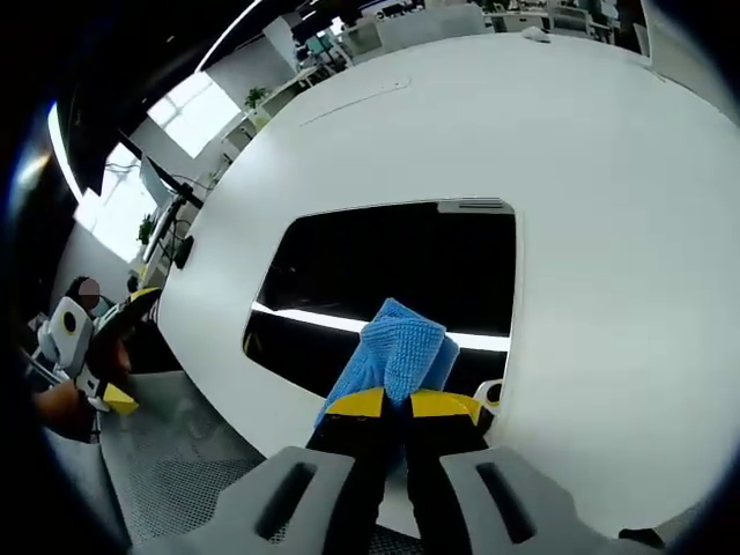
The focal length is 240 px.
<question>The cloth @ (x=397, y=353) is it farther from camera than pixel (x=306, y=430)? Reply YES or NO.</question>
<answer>NO.</answer>
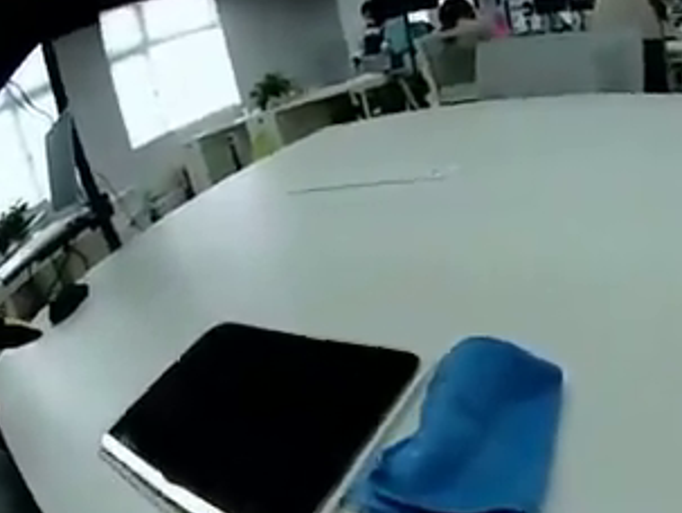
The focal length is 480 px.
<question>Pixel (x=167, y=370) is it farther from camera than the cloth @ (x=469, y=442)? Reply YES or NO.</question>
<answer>YES.</answer>
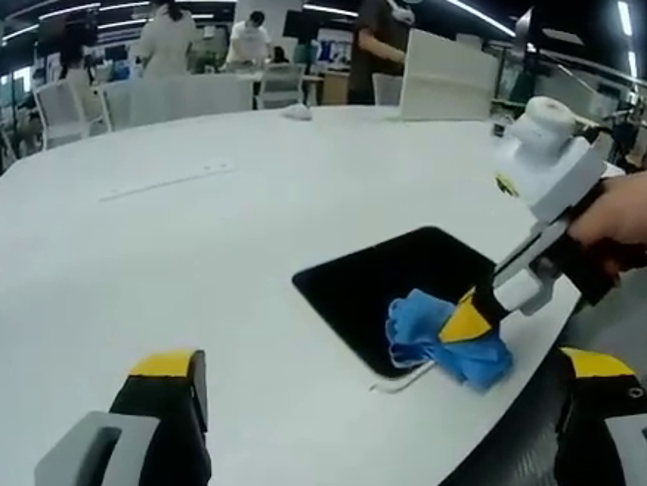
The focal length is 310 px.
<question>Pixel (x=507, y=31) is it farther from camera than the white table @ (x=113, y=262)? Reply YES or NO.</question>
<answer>YES.</answer>
